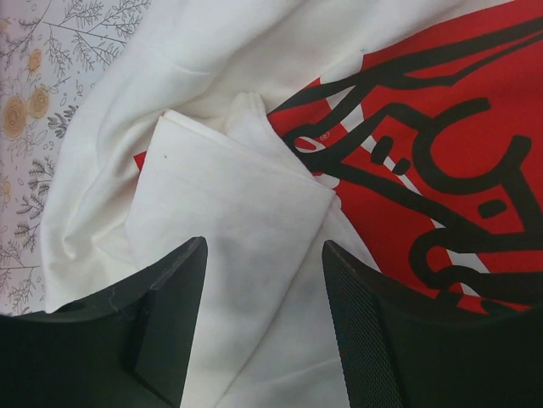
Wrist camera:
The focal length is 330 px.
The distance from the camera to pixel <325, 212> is 16.0 cm.
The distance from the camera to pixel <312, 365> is 17.1 cm.
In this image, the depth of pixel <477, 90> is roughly 13.2 cm.
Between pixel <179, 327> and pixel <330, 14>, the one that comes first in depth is pixel <179, 327>.
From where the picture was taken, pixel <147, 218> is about 17.9 cm away.
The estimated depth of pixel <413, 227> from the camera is 14.6 cm.
